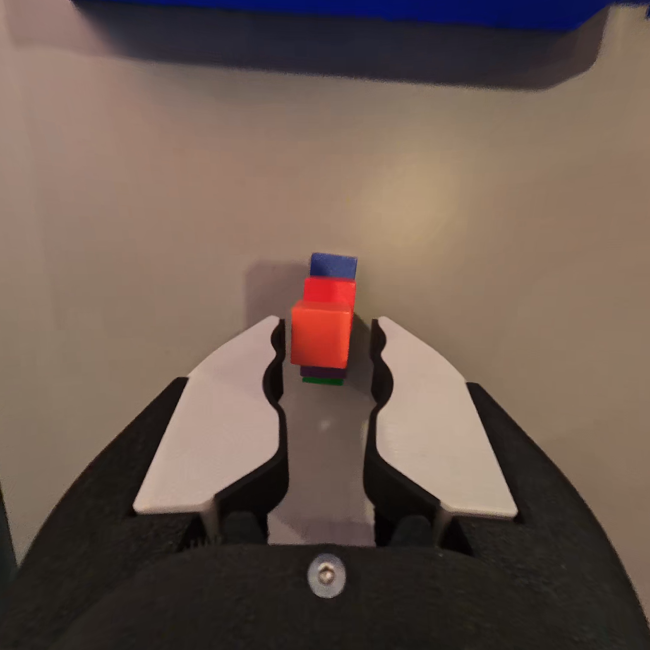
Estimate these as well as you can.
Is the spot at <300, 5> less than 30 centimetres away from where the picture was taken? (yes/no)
Yes
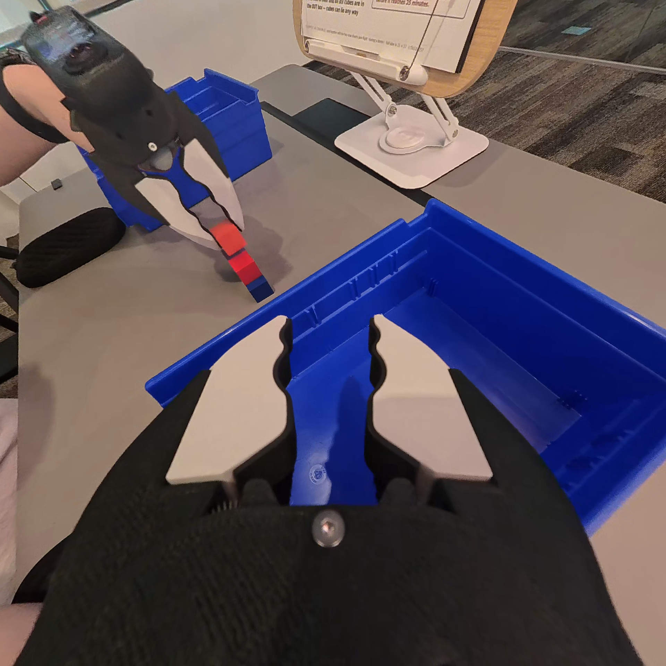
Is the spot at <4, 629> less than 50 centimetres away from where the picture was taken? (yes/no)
Yes
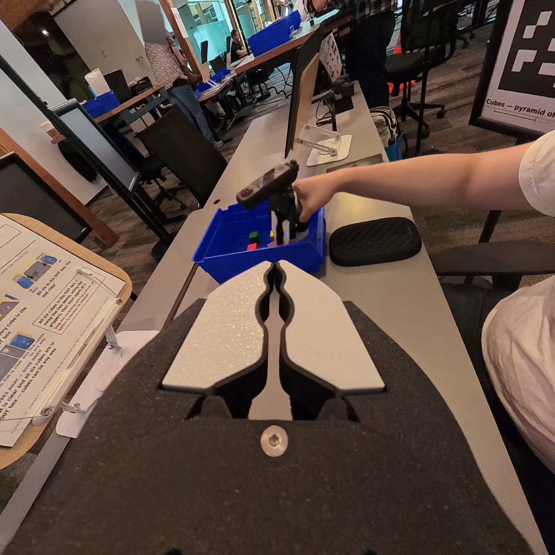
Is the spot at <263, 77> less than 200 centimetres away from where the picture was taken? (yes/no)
No
